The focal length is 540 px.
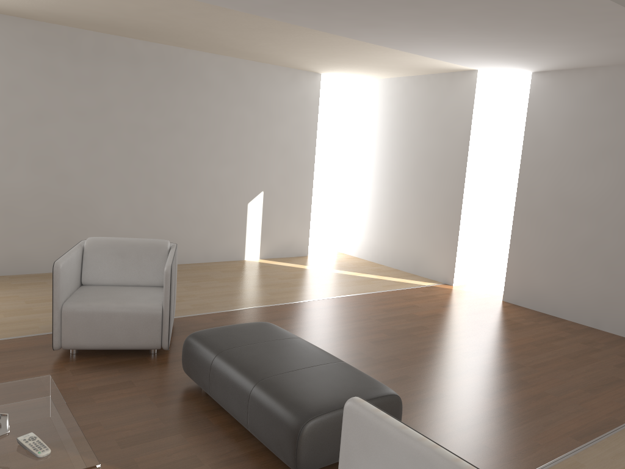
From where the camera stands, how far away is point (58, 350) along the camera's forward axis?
378 cm

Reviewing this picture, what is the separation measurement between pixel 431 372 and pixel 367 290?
7.48 feet

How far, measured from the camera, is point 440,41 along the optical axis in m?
4.64

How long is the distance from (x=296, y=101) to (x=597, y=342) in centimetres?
467

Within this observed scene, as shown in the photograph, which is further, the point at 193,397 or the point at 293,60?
the point at 293,60

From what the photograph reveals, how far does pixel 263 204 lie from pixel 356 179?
1573 mm

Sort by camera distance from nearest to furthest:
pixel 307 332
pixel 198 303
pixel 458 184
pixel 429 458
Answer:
pixel 429 458 → pixel 307 332 → pixel 198 303 → pixel 458 184

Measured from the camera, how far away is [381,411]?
1789 mm

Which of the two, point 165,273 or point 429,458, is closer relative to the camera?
point 429,458

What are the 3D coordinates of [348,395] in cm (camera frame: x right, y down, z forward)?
(18, 78, 262)

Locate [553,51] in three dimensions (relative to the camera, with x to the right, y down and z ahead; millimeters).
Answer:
(2086, -1584, 4689)

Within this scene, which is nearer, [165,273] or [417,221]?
[165,273]

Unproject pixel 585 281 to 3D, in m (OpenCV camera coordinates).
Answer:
(2.71, 0.47, 5.37)

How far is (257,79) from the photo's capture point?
697 centimetres

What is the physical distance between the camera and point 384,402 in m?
2.68

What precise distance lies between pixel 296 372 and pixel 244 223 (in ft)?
14.9

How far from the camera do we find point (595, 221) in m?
5.27

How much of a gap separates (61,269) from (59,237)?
8.40 ft

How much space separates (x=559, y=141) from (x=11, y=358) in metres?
5.24

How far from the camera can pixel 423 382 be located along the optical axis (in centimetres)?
369

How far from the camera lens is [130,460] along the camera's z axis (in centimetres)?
254

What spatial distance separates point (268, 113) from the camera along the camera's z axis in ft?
23.5

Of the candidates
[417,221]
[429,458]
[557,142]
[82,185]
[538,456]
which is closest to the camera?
[429,458]
